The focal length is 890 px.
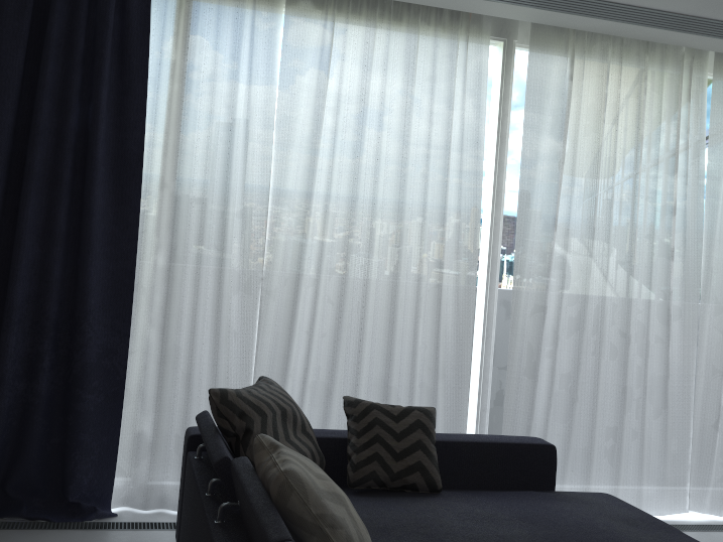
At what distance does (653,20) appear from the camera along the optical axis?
4.33m

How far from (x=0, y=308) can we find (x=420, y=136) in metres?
2.17

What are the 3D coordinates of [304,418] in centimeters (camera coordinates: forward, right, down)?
(358, -23, 58)

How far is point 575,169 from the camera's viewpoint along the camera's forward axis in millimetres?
4676

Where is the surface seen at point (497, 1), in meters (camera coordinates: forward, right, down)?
(4.21, 0.66, -1.30)

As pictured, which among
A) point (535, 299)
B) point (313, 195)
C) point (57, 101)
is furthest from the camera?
point (535, 299)

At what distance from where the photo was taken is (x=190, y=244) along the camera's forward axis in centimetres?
427

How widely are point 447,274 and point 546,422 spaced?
0.92m

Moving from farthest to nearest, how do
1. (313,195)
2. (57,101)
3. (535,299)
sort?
(535,299)
(313,195)
(57,101)

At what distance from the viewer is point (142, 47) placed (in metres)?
4.10

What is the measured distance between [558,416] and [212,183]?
216 centimetres

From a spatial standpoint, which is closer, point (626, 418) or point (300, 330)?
point (300, 330)

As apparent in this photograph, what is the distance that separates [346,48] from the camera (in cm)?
441

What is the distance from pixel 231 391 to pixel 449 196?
1809 millimetres

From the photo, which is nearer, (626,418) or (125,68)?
(125,68)

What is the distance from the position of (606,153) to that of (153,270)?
2440 millimetres

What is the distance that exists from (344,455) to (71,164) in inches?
70.3

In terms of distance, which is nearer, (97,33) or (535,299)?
(97,33)

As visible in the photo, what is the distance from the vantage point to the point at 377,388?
4.50 m

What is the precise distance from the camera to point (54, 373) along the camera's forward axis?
409cm

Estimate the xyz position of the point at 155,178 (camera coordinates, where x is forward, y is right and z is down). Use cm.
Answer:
(422, -98, -44)

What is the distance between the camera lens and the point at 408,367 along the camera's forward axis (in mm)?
4534

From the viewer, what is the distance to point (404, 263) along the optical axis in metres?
4.55
